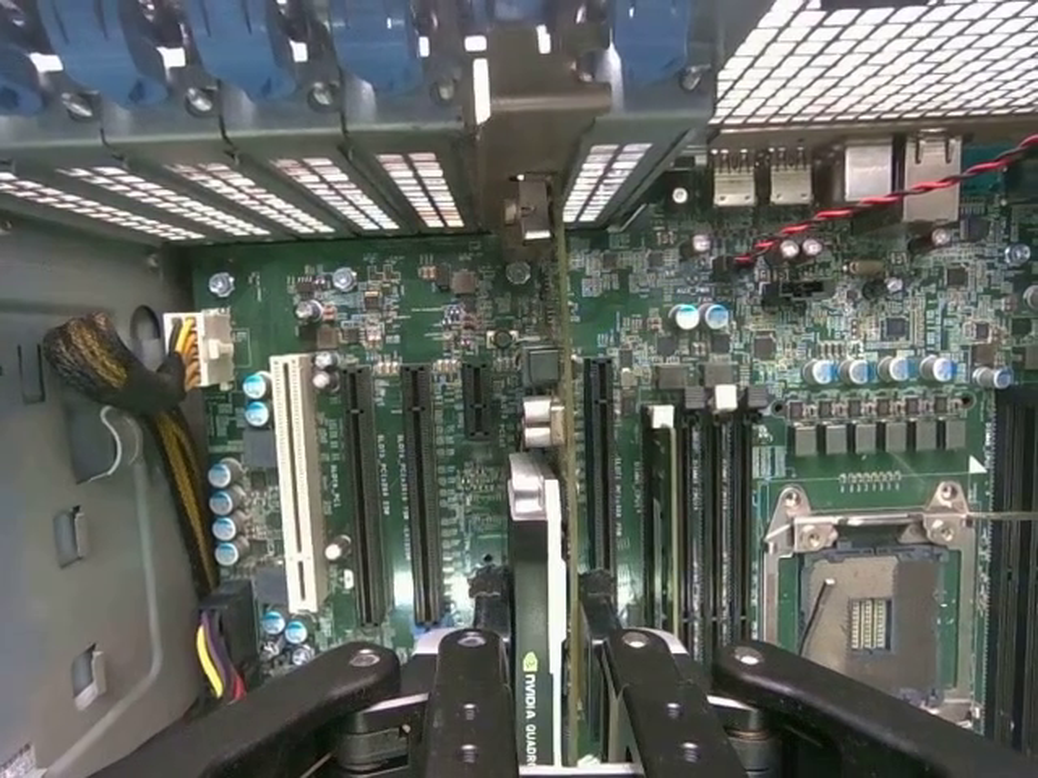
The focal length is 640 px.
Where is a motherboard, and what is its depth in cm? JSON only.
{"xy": [776, 436], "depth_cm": 22.1}
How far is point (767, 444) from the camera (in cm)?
22.1
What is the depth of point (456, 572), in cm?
22.4
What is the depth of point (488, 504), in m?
0.22
